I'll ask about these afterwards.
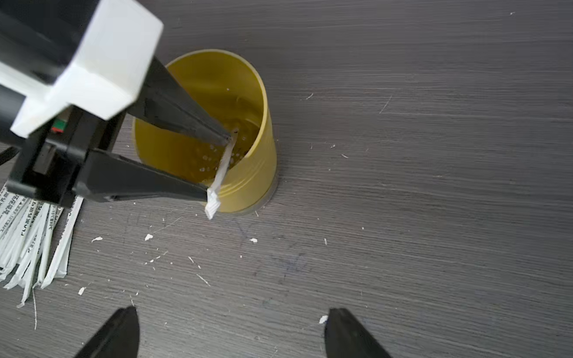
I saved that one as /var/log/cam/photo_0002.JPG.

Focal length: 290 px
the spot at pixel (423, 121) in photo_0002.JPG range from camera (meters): 0.373
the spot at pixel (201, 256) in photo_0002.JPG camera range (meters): 0.346
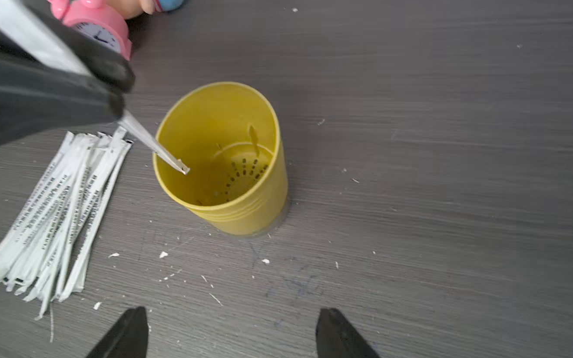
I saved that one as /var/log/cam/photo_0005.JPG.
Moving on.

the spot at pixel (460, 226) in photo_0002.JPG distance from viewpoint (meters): 0.341
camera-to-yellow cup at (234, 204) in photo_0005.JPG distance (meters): 0.226
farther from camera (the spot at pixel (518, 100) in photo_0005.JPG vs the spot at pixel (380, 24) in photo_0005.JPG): spot at pixel (380, 24) in photo_0005.JPG
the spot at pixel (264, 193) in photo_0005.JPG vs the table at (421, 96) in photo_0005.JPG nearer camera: spot at pixel (264, 193) in photo_0005.JPG
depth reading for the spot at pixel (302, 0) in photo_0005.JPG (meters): 0.493
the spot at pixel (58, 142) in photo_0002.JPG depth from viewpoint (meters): 0.125
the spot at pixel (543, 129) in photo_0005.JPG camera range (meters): 0.384
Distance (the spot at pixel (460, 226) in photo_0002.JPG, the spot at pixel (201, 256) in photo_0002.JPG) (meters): 0.281
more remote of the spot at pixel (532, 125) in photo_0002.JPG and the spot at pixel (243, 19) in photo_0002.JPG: spot at pixel (243, 19) in photo_0002.JPG
